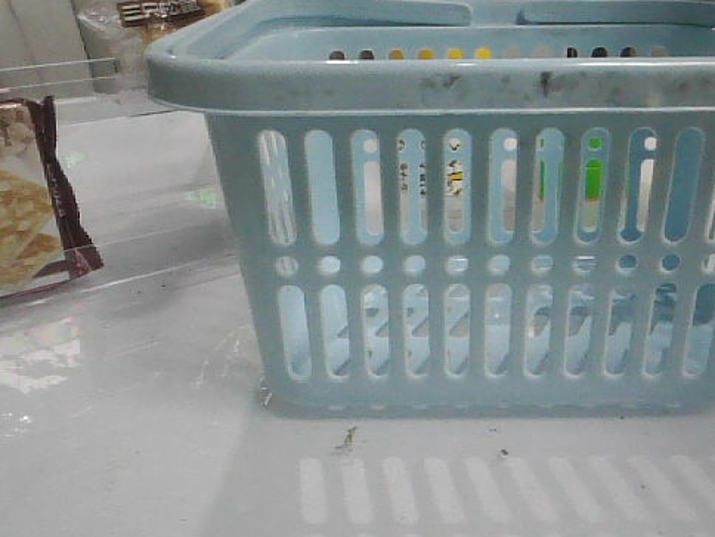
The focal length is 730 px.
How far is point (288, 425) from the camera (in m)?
0.366
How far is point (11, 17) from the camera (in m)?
1.464
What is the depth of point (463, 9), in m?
0.473
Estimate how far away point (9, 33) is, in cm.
144.5
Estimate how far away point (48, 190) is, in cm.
47.7
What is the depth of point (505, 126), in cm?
29.5
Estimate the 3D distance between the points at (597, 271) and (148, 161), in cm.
57.8
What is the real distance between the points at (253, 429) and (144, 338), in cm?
12.3
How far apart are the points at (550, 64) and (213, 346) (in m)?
0.275
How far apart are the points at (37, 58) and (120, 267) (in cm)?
123.7
